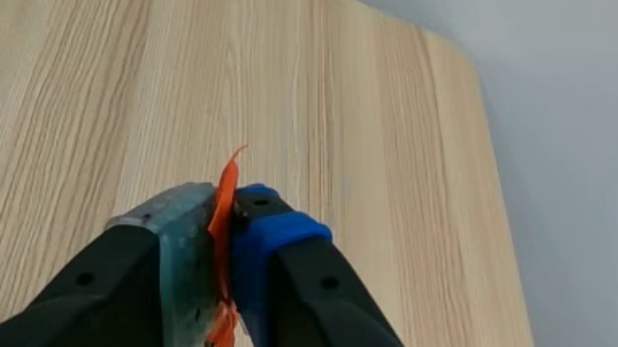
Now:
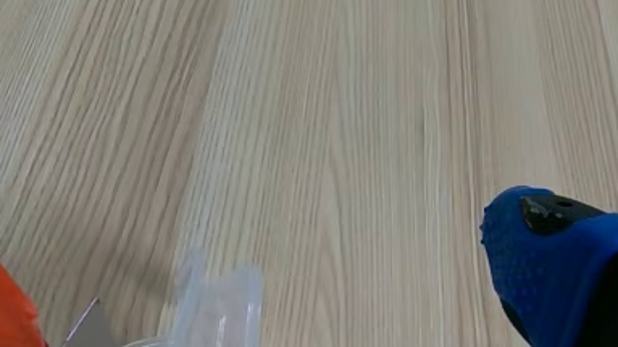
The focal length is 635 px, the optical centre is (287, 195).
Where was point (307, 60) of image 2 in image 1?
[194, 171]
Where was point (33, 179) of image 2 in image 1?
out of view
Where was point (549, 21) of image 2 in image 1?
[394, 118]
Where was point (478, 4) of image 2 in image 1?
[335, 108]
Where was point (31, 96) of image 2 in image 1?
out of view
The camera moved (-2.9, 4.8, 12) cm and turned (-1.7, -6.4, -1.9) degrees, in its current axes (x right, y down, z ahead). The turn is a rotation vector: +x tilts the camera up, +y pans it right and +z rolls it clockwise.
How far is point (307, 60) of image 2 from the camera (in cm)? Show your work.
Match in image 1: (194, 171)
Lens distortion: small
Corrected for the turn = (194, 171) rotated by (1.7, 6.4, 1.9) degrees = (267, 151)
Disparity in y = 151 - 60 = 91 px
Pixels from centre = 151 - 195 = -44 px
Depth = (focal length · move down - pixels from centre · move ahead) / disparity = (635 · 4.8 - (-44) · 12) / 91 = (3048 - (-528)) / 91 = 3576 / 91 = 39.3 cm
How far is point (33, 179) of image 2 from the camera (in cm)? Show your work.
Match in image 1: out of view, so can't triangulate
Estimated depth ≈ 29.8 cm
